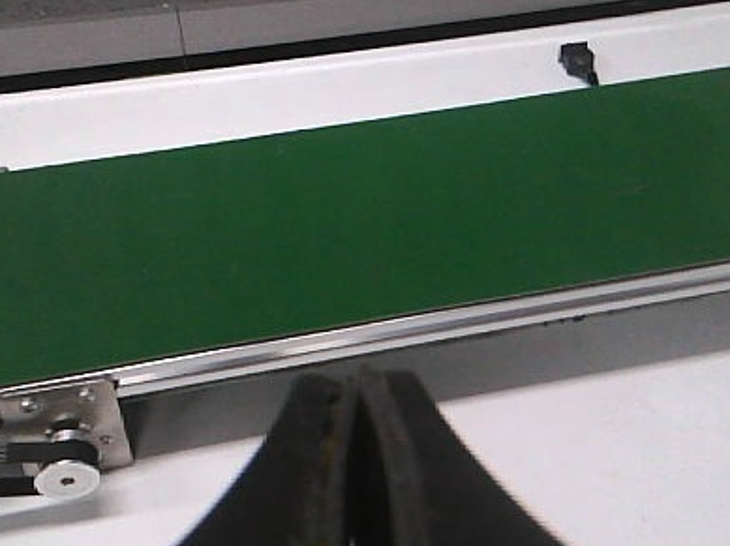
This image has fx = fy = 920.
what depth is the spot at pixel (x=327, y=471) at
A rough figure will do. Don't use digits.
Nine centimetres

Say which is more distant from the camera: the spot at pixel (x=51, y=171) or the spot at pixel (x=98, y=102).
The spot at pixel (x=98, y=102)

Give the depth of the spot at pixel (x=468, y=49) relative to the camera. A rough figure will do. Don't use digits.
Seventy centimetres

Could you estimate how far the spot at pixel (x=29, y=21) is from the camera? A rough figure will do. Don't use digits.
Sixty-three centimetres

What is the direct line distance between the spot at pixel (x=29, y=21) and the spot at pixel (x=714, y=273)? A rough figure will do. Don't use digits.
Forty-seven centimetres

Give me the depth of the spot at pixel (x=714, y=273). A rough figure will do. Don't use digits.
Forty-five centimetres

